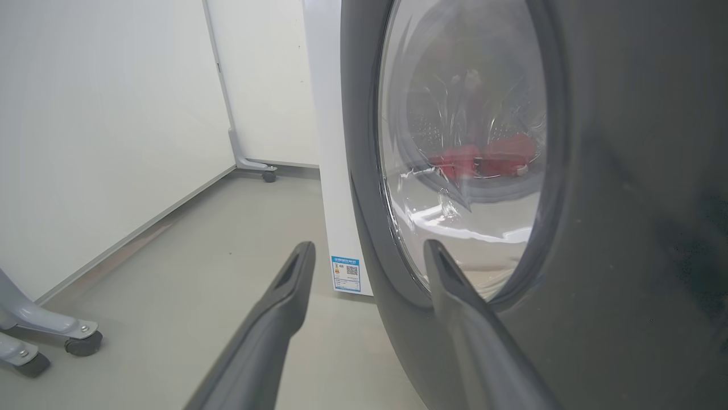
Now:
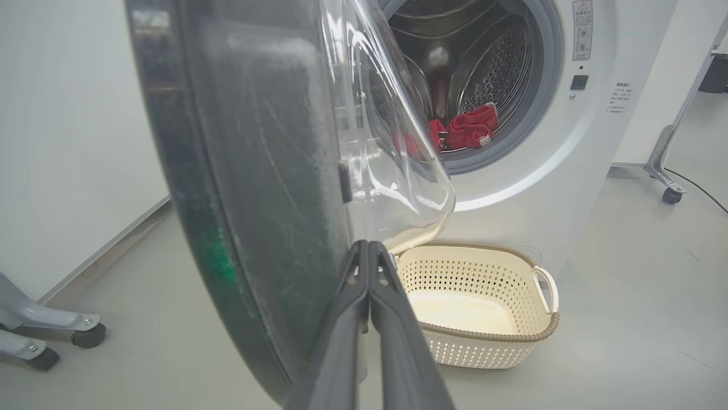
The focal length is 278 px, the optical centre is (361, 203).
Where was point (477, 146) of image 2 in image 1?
[513, 174]
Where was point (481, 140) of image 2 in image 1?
[518, 169]
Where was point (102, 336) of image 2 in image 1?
[98, 345]
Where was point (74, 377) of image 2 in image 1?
[64, 388]
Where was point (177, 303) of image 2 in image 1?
[179, 316]
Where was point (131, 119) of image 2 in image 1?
[152, 121]
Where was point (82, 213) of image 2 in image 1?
[92, 212]
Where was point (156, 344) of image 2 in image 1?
[152, 360]
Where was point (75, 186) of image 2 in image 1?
[89, 184]
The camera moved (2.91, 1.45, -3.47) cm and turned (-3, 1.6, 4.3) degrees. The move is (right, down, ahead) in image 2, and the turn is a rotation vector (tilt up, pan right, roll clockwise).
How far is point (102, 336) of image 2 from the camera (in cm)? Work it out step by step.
Match in image 1: (98, 345)
Lens distortion: too large to triangulate
Depth ≈ 58.7 cm
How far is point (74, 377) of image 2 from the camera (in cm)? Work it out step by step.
Match in image 1: (64, 388)
Lens distortion: too large to triangulate
Depth ≈ 51.2 cm
